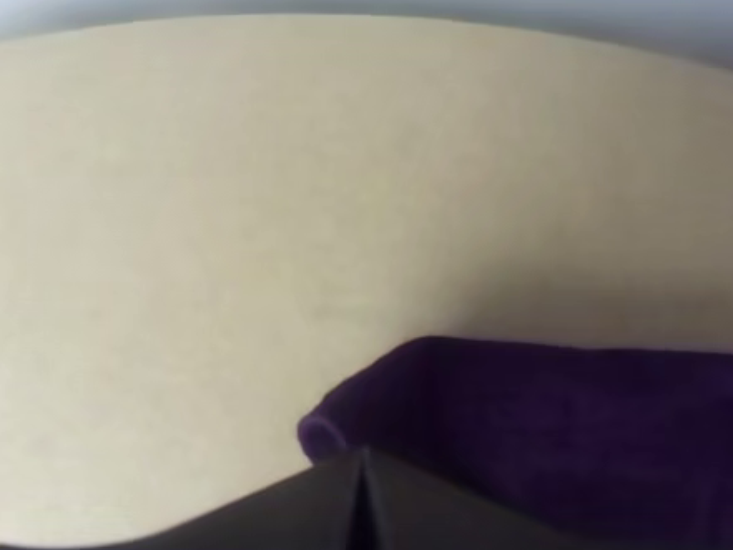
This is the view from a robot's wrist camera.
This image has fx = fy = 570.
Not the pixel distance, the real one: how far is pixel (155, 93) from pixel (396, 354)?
I'd say 148 mm.

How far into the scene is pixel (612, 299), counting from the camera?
About 190 mm from the camera.

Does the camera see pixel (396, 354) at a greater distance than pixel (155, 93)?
no

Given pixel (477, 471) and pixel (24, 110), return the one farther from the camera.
My answer is pixel (24, 110).

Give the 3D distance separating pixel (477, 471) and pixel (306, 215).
Around 104 mm, point to point.

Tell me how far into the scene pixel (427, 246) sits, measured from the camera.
It's 196 mm away.

